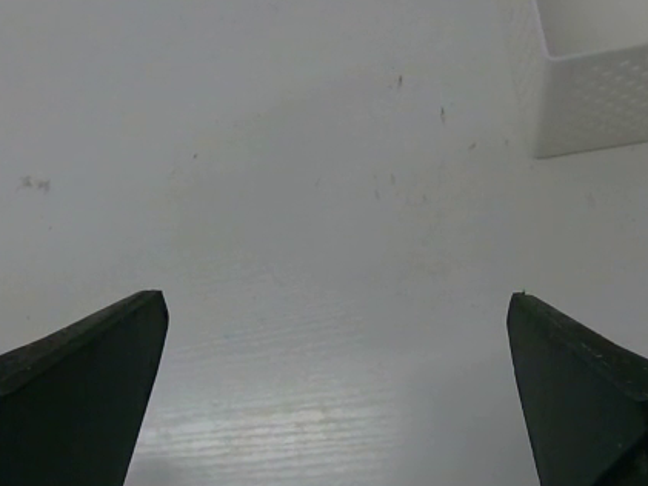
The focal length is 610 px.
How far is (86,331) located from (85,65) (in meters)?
0.389

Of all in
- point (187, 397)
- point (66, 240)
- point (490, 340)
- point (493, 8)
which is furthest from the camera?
point (66, 240)

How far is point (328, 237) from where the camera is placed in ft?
1.187

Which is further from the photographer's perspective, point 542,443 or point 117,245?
point 117,245

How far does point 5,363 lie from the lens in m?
0.100

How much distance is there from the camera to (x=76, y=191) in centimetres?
41.8

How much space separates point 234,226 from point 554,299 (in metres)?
0.194

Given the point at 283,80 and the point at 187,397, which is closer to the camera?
the point at 187,397

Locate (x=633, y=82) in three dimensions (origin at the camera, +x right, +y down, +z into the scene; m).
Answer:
(0.144, -0.075, 0.270)

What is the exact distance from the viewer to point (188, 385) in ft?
1.170

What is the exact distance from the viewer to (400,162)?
0.365 metres

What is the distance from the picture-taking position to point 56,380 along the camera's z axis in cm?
10.1

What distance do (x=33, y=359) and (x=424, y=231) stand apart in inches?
10.61

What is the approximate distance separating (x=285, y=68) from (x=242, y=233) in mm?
117

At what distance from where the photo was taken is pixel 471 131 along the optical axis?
359 mm

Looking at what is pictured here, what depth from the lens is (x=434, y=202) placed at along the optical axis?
0.352m

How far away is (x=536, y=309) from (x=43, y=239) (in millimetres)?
369

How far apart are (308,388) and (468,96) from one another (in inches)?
7.84

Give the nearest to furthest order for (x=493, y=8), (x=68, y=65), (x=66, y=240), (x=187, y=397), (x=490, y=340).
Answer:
(x=490, y=340), (x=187, y=397), (x=493, y=8), (x=66, y=240), (x=68, y=65)

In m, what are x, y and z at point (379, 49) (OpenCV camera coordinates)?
(0.037, -0.127, 0.392)

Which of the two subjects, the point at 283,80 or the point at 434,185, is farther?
the point at 283,80

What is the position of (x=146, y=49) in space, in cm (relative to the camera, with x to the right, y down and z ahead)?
(-12.8, -14.0, 44.0)

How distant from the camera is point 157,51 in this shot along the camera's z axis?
17.21 inches
